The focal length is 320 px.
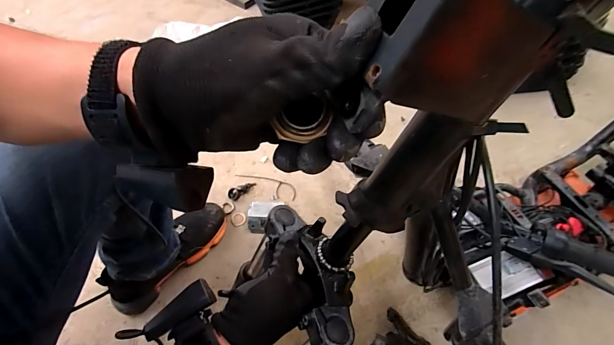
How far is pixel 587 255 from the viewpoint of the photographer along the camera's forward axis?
1.688ft

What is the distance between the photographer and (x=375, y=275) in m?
0.679

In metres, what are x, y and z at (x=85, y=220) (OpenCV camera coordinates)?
(-0.240, 0.052, 0.350)

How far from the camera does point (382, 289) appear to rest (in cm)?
66.1

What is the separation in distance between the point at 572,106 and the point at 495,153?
0.309 m

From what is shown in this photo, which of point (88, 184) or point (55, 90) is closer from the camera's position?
point (55, 90)

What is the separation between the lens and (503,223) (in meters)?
0.571

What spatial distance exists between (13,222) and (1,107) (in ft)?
0.575

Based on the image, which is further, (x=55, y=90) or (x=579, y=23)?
(x=55, y=90)

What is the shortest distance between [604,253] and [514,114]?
468 mm

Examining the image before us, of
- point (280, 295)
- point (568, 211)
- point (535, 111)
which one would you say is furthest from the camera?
point (535, 111)

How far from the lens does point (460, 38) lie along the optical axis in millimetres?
150

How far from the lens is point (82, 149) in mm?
320

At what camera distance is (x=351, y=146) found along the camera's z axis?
0.183 metres

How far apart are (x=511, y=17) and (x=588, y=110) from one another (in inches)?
41.73

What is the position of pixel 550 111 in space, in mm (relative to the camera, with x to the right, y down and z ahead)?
(694, -174, 921)

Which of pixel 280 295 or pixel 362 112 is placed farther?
pixel 280 295

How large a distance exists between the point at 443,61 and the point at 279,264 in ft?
0.839

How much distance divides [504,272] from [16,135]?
2.166 ft

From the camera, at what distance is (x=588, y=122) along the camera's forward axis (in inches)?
36.02

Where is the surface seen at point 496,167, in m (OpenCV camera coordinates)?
(0.491, -0.014, 0.836)

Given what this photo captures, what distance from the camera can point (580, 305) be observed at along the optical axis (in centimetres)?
63.2

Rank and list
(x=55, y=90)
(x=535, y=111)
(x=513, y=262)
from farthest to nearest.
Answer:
(x=535, y=111) > (x=513, y=262) > (x=55, y=90)
